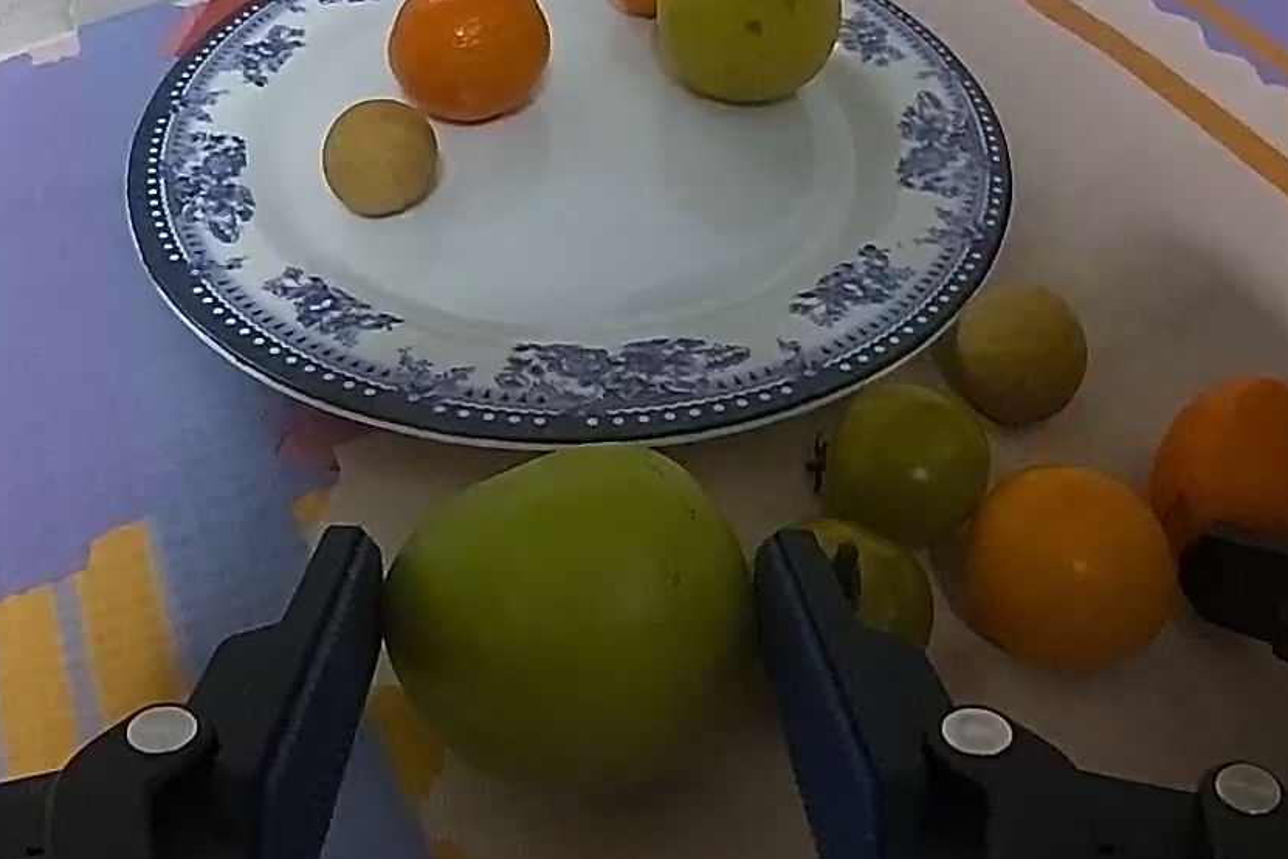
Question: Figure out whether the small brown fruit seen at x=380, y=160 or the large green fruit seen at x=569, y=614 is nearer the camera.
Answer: That's the large green fruit.

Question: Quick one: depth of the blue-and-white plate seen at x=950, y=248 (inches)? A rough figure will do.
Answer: I'd say 8 in.

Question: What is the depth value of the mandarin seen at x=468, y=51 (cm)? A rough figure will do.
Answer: Estimated at 23 cm.

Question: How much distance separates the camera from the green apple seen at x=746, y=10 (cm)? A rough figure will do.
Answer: About 22 cm.

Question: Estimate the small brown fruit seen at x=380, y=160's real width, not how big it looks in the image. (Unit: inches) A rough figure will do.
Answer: I'd say 1 in.

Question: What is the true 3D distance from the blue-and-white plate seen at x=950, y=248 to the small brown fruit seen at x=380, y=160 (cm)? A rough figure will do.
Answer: ~13 cm

